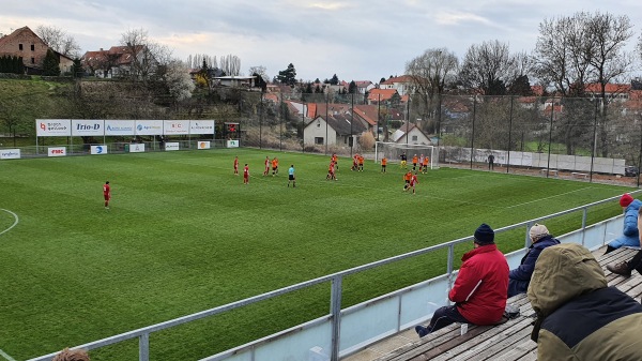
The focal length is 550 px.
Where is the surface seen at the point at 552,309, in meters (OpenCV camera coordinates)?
(1.28, 0.71, 3.03)

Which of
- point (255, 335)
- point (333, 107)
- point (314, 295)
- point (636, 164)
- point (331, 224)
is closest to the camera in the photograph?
point (255, 335)

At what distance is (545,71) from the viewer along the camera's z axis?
179 feet

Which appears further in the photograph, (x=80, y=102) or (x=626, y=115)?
(x=80, y=102)

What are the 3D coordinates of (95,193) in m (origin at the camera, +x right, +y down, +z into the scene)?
(-10.89, 0.62, 26.47)

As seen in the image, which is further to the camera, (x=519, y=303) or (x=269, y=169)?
(x=269, y=169)

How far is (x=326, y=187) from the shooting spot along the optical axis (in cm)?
2956

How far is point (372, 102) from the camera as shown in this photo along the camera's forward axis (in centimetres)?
5556

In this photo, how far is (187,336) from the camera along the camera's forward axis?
9.94 meters

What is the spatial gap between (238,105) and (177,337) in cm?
6452

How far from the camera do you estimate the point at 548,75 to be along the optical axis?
179 feet

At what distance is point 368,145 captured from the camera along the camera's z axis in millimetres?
49219

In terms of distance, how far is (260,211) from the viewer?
22.5 m

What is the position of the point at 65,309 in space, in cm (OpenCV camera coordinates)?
(-529, 266, 1135)

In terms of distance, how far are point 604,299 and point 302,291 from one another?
32.2ft

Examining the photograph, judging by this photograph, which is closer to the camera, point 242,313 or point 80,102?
point 242,313

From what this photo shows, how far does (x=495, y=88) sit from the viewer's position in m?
72.2

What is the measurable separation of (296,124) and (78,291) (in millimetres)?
43272

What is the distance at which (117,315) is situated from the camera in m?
11.1

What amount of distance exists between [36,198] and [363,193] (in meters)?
15.3

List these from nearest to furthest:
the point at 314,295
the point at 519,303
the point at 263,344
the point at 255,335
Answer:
the point at 263,344 → the point at 519,303 → the point at 255,335 → the point at 314,295

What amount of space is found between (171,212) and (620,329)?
20.6 metres

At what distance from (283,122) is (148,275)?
42.0 m
